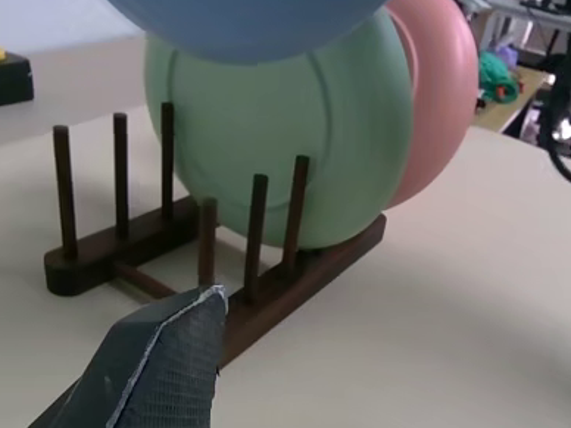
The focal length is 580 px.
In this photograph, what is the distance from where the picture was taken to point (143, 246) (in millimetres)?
354

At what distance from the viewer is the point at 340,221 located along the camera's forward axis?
34.1cm

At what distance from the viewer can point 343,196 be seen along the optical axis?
0.328 m

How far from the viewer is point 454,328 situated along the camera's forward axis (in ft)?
1.066

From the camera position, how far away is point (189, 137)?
0.364 metres

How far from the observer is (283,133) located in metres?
0.327

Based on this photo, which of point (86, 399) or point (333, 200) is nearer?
point (86, 399)

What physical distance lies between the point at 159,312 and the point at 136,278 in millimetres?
253

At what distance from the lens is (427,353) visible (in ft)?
0.988

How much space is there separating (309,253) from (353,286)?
3.5cm

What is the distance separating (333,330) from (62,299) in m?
0.143

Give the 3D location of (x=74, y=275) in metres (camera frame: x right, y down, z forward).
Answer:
(-0.109, 0.033, 0.318)

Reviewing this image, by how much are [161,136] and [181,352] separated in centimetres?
30.2

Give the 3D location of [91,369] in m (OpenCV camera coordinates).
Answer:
(-0.023, 0.019, 0.071)

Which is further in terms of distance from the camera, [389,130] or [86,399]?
[389,130]

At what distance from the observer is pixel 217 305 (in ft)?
0.326

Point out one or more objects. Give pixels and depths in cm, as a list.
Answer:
- salmon pink plate (439,84): 35.8 cm
- pale mint green plate (280,134): 32.8 cm

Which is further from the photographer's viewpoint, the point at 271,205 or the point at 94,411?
the point at 271,205
